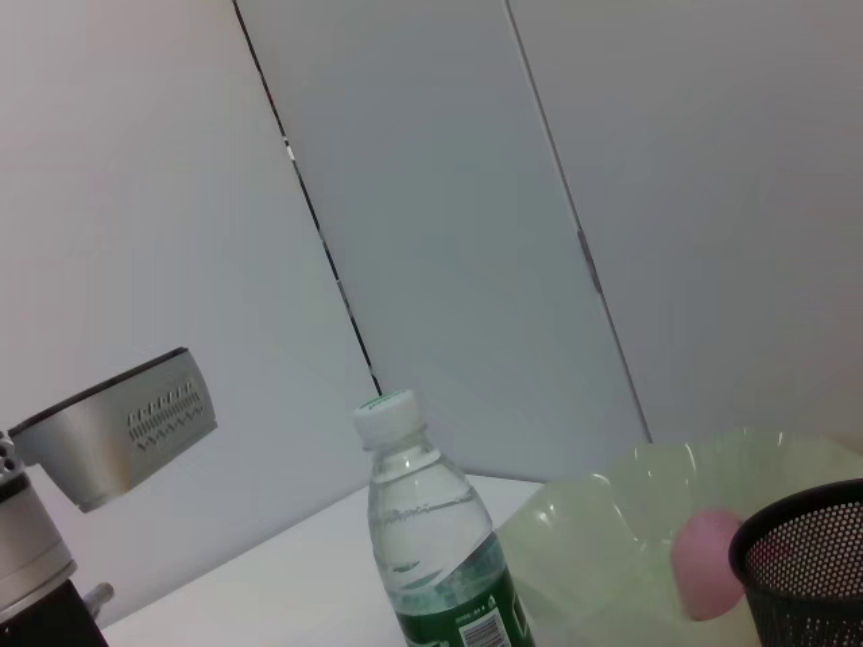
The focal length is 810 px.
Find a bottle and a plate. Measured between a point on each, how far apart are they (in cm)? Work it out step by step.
Bottle: at (438, 541), depth ≈ 38.2 cm
Plate: at (607, 527), depth ≈ 52.7 cm
Offset in the image plane ≈ 11.2 cm
Depth offset = 52.7 − 38.2 = 14.5 cm
Distance = √(offset in the image plane² + depth offset²) = √(11.2² + 14.5²) = 18.3 cm
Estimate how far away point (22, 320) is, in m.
0.763
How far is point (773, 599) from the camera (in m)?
0.261
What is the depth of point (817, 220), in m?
0.439
